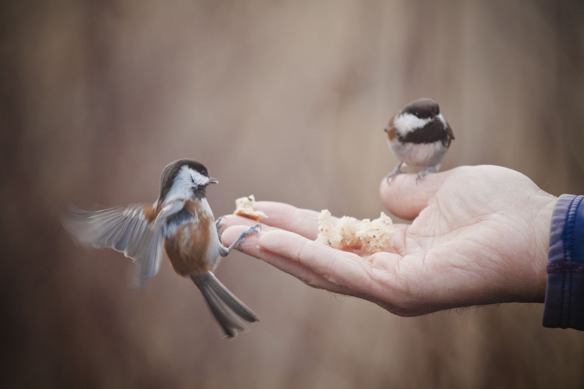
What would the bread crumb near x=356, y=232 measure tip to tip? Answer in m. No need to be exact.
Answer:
0.05
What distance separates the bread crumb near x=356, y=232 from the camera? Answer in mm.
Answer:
235
